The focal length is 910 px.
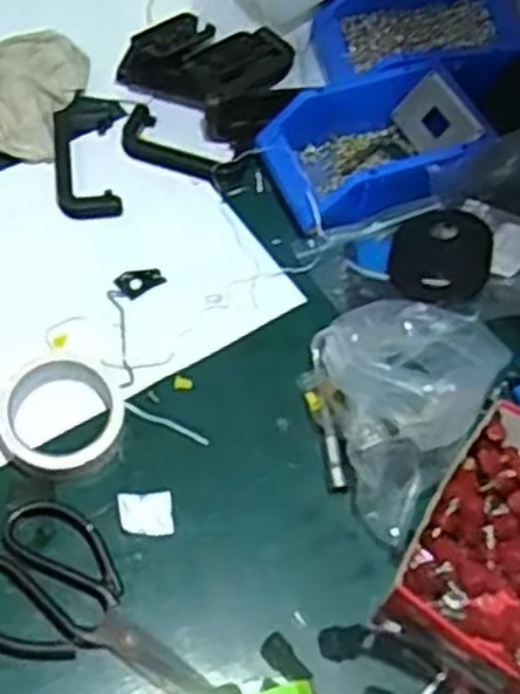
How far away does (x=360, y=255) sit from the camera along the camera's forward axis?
0.82 m

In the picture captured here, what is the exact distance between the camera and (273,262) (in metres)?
0.81

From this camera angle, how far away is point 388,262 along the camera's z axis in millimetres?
814

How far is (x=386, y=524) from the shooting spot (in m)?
0.68

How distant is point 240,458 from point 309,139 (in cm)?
32.3

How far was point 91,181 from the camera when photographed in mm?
821

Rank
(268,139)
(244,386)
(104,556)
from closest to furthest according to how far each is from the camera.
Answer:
(104,556) → (244,386) → (268,139)

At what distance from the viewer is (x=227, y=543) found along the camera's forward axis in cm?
67.6

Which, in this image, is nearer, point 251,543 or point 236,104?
point 251,543

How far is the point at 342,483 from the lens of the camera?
0.70 m

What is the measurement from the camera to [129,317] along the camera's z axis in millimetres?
765

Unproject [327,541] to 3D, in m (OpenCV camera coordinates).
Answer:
(0.046, 0.138, 0.688)

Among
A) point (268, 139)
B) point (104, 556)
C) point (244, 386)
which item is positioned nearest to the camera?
point (104, 556)

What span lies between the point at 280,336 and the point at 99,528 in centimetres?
22.1

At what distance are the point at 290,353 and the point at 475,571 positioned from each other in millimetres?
217

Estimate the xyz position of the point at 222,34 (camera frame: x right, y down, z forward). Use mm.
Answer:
(-38, -334, 949)

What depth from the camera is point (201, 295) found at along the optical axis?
78.1 cm

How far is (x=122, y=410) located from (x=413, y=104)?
15.97 inches

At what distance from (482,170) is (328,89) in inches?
6.12

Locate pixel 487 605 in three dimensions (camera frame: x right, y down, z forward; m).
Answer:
(0.150, 0.171, 0.663)

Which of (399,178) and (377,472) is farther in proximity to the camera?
(399,178)

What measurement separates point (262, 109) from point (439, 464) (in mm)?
372

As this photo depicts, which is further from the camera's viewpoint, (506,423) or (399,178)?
(399,178)
